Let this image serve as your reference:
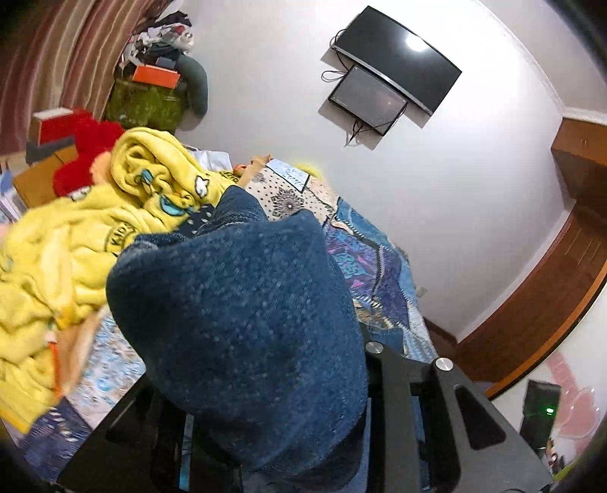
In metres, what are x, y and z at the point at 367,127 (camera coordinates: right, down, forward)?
(0.384, -0.711, 1.263)

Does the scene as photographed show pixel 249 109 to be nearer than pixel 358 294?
No

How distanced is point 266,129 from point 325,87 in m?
0.467

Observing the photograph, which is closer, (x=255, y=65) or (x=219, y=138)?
(x=255, y=65)

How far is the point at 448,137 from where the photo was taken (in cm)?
119.1

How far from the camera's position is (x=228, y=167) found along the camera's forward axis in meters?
0.836

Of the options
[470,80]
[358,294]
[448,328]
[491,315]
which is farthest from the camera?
[448,328]

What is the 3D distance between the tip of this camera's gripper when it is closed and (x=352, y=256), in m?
0.510

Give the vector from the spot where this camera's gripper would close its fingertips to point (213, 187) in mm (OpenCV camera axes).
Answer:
(-189, -154, 322)

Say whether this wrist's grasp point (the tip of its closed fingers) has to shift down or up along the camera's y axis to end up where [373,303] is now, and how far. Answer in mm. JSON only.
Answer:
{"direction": "down", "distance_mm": 106}

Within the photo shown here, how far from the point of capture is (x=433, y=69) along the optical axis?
955 mm

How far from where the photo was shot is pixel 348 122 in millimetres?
1269

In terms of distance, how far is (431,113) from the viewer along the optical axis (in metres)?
1.097

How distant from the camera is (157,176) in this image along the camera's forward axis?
1.102ft

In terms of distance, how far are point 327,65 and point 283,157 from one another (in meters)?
0.681

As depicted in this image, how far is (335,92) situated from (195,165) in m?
1.078

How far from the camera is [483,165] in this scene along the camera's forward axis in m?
1.213

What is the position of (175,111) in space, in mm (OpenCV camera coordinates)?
(-849, -872, 1177)

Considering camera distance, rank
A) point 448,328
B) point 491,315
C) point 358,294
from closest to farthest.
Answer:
point 358,294 < point 491,315 < point 448,328

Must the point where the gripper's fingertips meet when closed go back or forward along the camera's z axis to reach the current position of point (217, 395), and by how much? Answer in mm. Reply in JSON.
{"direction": "back", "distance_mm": 89}

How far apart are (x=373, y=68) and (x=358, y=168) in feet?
2.148

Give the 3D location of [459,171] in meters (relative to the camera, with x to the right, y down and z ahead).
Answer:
(1.063, -0.491, 1.276)

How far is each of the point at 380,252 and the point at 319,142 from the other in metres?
0.939

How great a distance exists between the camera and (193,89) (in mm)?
1092

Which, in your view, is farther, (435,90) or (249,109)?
(249,109)

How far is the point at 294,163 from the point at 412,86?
911 millimetres

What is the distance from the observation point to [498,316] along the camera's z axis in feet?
5.068
